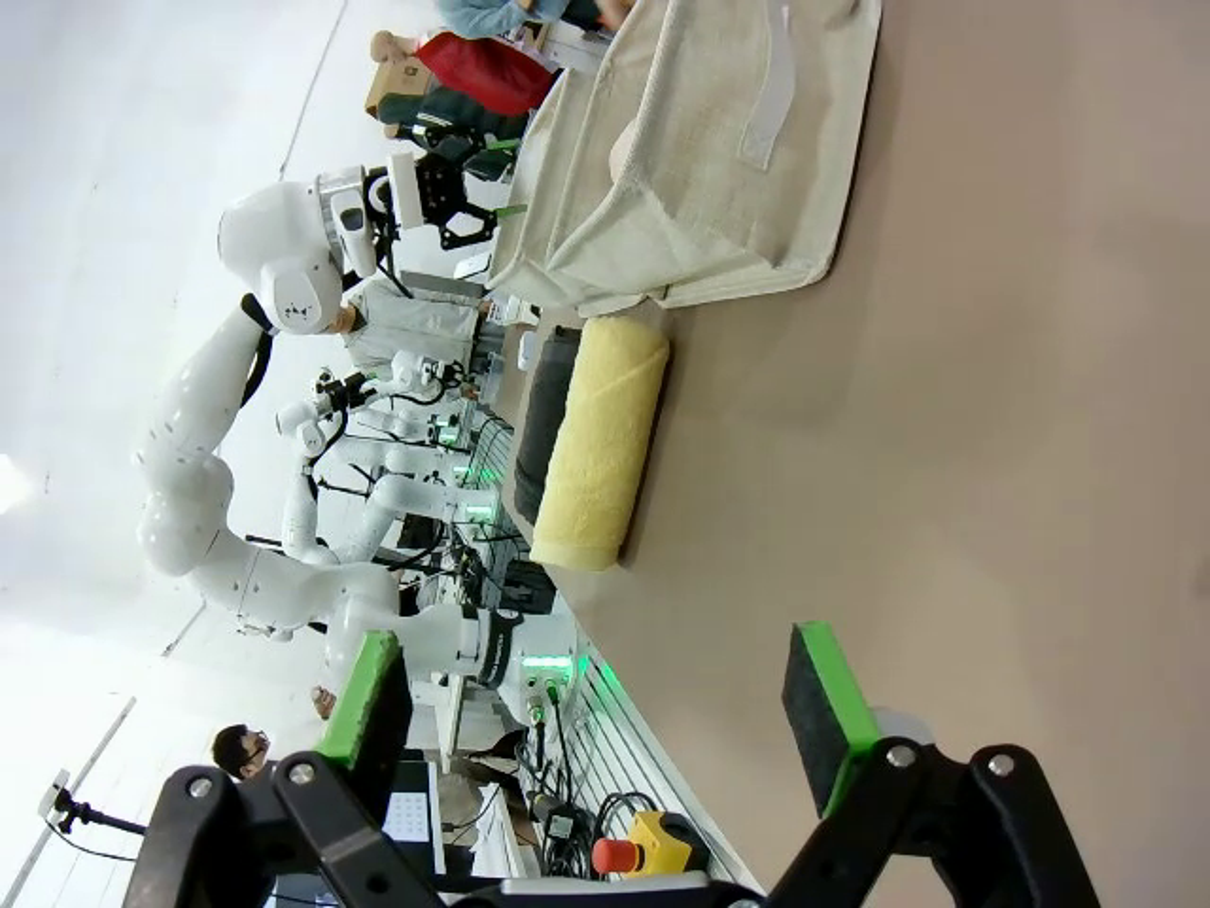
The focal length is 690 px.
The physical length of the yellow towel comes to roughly 8.3 inches.
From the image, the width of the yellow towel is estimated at 2.9 inches.
